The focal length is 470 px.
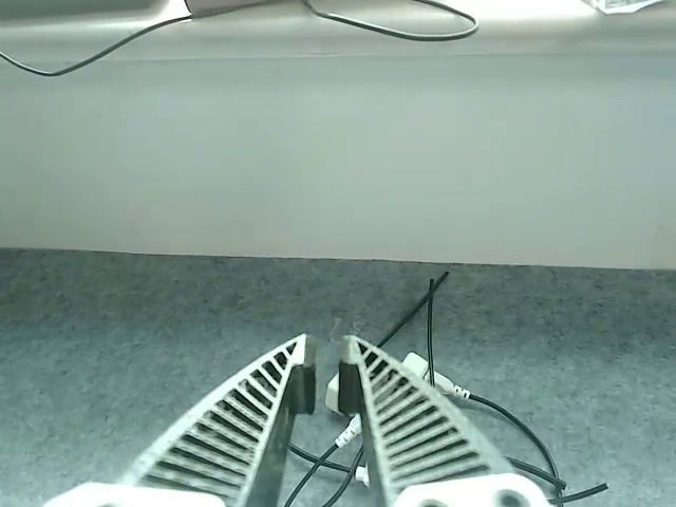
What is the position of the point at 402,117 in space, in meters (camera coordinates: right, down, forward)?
(0.042, -0.111, 0.387)

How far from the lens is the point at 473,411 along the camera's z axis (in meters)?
0.40

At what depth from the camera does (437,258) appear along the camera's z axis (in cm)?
50.9

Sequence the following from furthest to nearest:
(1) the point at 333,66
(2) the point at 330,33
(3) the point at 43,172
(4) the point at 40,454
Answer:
1. (3) the point at 43,172
2. (4) the point at 40,454
3. (1) the point at 333,66
4. (2) the point at 330,33

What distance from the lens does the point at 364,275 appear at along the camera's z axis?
1.634 feet

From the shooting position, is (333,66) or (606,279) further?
(606,279)

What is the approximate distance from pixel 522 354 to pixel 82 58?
1.375ft

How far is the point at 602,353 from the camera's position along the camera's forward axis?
0.42m

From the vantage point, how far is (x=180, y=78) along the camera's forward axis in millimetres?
372

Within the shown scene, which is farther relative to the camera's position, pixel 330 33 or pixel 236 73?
pixel 236 73

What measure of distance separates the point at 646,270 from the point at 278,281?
0.37m

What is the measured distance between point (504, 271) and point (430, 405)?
16.33 inches

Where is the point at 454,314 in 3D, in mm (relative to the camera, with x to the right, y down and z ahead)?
(100, 58, 459)

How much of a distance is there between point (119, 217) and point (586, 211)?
46.6cm

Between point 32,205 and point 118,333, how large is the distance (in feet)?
0.55

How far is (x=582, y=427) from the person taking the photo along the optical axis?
38.2cm

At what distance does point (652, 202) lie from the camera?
432mm

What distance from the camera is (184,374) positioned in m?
0.44

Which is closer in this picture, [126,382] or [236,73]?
[236,73]

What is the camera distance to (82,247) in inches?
21.43

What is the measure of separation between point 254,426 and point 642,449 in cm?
38.1

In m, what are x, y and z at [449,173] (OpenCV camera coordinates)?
(0.088, -0.072, 0.427)

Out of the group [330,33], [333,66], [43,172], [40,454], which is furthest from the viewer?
[43,172]
